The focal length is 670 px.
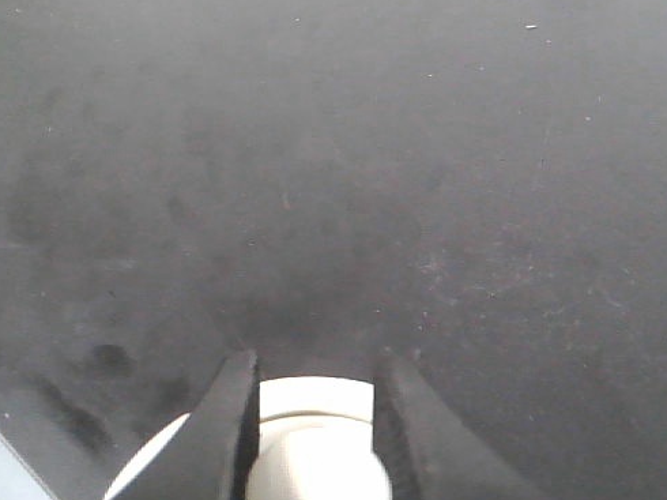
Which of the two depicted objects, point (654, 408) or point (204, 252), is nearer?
point (654, 408)

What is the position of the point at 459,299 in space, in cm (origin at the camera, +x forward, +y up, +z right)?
(33.6, -2.4, 6.2)

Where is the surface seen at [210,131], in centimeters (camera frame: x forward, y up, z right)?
(42.7, 7.6, -7.9)

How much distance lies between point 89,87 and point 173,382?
250 mm

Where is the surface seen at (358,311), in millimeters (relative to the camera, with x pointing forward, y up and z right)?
(331, -30, 12)

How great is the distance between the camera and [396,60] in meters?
0.48

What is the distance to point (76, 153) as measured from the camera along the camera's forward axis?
411 millimetres

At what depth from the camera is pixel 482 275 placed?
34.7 cm

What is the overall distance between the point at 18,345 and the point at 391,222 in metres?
0.20

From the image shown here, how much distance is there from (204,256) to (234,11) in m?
0.26

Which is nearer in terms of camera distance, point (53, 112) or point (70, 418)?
point (70, 418)

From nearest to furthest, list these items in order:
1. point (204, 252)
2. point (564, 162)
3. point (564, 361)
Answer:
point (564, 361)
point (204, 252)
point (564, 162)

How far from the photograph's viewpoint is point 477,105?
17.67 inches

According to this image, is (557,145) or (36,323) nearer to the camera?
(36,323)

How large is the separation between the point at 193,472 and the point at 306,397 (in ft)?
0.21

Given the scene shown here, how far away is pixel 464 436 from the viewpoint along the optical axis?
0.09 meters

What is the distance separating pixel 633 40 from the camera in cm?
50.8

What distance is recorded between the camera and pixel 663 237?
0.37m

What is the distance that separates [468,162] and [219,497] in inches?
13.97

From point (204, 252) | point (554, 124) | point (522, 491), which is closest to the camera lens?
point (522, 491)

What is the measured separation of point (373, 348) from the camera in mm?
316

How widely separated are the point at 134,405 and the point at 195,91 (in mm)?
239

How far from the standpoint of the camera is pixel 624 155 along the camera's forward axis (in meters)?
0.41
